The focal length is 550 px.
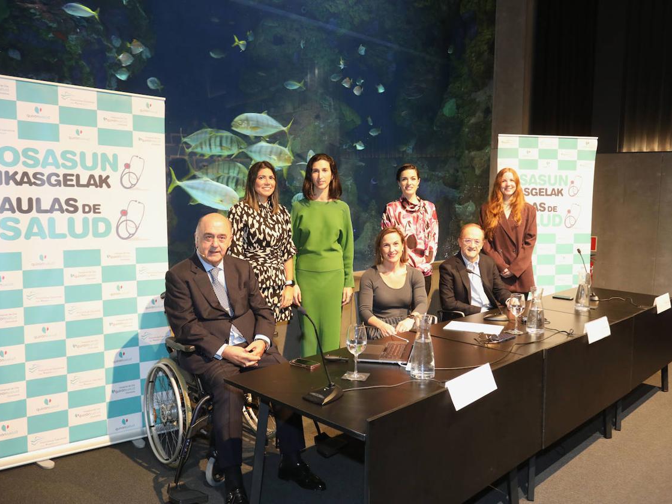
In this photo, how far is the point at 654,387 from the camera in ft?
12.6

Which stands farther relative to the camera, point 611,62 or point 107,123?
point 611,62

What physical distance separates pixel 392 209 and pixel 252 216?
1056 mm

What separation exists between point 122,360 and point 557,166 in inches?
157

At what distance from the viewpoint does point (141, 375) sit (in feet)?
9.74

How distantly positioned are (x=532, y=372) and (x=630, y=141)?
5.64m

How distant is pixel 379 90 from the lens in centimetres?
694

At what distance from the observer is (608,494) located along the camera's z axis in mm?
2415

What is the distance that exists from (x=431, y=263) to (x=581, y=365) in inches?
60.3

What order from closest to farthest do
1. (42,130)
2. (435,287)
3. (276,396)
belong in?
(276,396) → (42,130) → (435,287)

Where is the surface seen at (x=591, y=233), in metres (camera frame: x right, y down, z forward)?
(3.29, -0.24, 7.04)

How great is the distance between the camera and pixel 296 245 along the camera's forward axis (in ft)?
11.4

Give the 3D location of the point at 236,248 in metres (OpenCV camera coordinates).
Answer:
(-0.55, -0.02, 3.09)

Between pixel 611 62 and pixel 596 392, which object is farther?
pixel 611 62

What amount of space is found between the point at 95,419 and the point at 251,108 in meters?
3.82

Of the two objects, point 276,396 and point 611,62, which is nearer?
point 276,396

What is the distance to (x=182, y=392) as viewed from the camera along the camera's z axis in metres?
2.52

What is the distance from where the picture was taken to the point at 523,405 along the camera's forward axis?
7.02ft

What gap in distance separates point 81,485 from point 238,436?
82 cm

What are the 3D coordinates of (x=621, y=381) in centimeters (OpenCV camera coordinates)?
(152, 69, 291)

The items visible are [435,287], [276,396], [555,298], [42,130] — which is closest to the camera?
[276,396]

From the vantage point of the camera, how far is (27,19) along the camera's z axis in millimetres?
4350

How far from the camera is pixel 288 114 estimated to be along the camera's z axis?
606 cm
